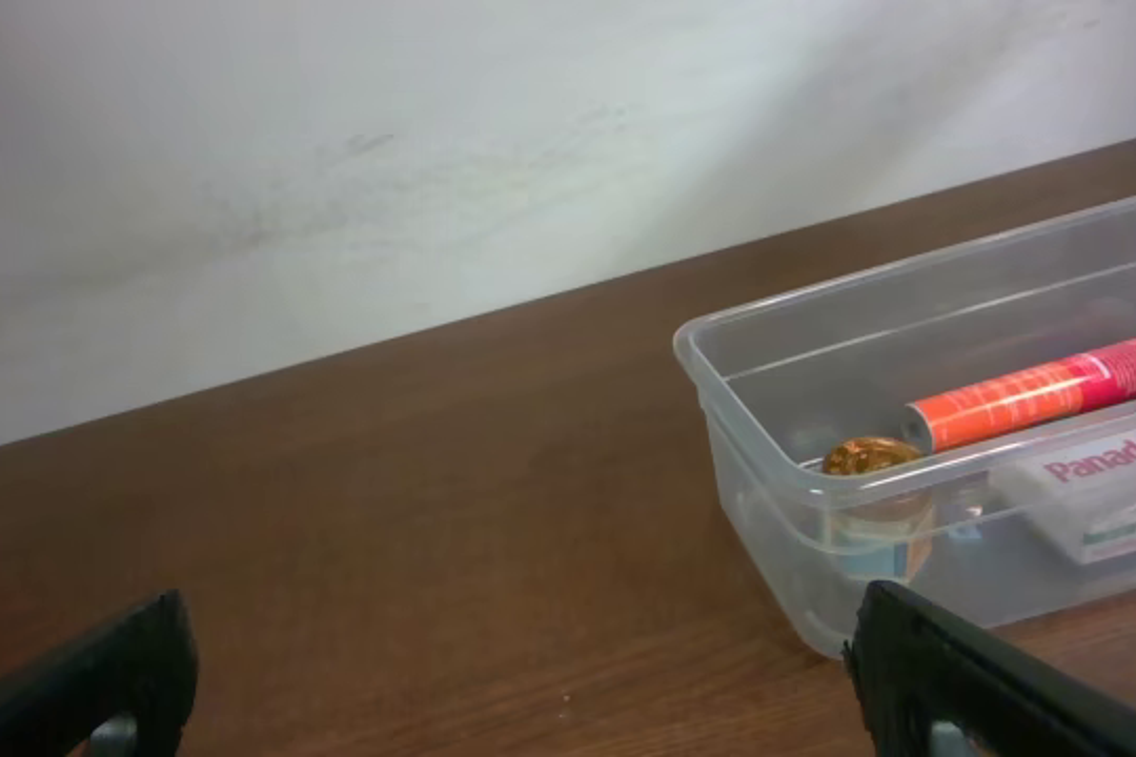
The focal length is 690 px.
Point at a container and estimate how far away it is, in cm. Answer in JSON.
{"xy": [810, 364], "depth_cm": 33.1}
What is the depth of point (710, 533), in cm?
33.6
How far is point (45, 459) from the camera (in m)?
0.576
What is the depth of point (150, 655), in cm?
8.4
